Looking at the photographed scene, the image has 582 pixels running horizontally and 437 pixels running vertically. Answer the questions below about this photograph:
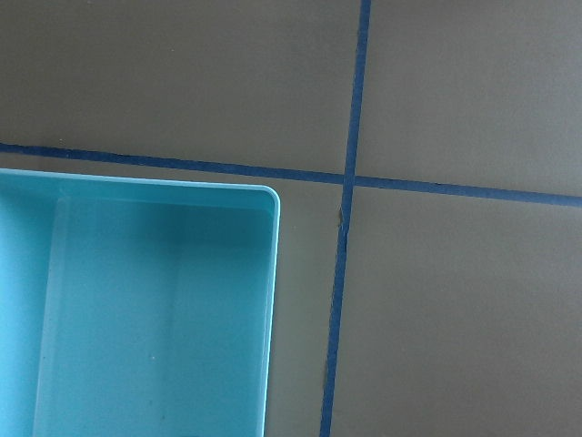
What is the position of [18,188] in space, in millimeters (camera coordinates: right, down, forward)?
(-239, -25, 366)

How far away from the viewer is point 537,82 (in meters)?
0.436

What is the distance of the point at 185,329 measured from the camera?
0.418m

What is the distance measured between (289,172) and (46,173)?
0.712 feet

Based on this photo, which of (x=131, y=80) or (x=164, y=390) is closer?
(x=164, y=390)

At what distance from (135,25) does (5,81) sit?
0.150 m

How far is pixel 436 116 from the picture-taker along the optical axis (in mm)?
435

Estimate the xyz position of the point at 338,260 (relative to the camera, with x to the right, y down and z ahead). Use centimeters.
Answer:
(4.7, 4.4, 42.5)

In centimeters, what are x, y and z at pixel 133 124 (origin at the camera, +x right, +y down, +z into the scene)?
(-16.6, -9.7, 44.0)

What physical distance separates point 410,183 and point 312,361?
0.673 ft

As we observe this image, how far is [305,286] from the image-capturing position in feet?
1.390

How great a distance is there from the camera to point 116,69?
17.49 inches

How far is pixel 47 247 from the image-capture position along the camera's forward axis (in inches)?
16.33

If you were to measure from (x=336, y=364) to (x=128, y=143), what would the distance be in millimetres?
310

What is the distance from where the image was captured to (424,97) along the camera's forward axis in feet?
1.432

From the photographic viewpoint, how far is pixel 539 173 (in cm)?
42.8

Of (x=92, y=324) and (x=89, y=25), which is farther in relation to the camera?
(x=89, y=25)

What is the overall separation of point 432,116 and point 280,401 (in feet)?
1.071

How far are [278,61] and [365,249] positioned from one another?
216mm

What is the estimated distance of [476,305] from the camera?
41.9 centimetres

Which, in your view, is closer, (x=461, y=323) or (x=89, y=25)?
(x=461, y=323)
